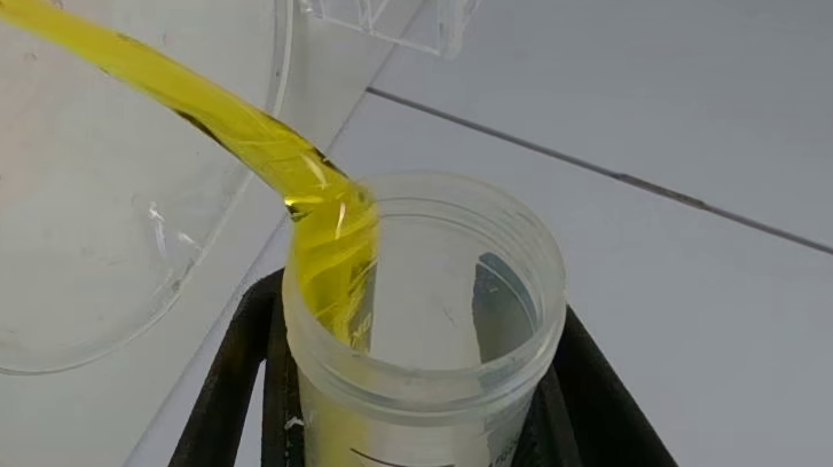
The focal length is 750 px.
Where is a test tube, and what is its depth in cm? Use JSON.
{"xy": [415, 404], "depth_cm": 12.2}
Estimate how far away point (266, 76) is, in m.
0.333
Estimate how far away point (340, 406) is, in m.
0.128
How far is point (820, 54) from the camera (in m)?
0.412
